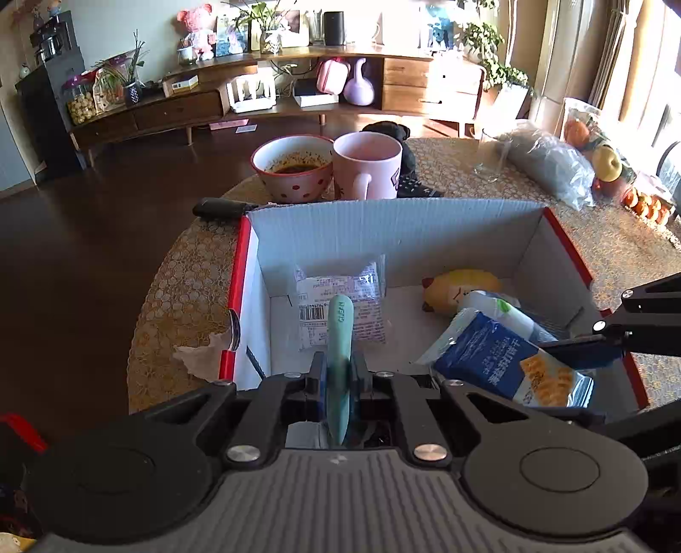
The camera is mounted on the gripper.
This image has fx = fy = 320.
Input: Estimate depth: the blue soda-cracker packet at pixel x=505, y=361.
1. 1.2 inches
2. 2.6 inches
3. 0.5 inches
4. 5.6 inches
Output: 4
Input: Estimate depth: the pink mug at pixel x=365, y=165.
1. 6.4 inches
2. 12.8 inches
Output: 2
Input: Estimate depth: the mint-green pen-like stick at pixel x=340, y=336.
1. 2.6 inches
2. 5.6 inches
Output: 2
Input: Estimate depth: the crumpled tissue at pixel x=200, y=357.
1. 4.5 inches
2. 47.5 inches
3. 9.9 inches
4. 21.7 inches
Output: 3
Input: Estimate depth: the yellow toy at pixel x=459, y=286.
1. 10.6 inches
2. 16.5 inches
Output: 1
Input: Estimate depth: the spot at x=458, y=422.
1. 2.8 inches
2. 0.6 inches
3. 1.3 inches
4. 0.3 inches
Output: 1
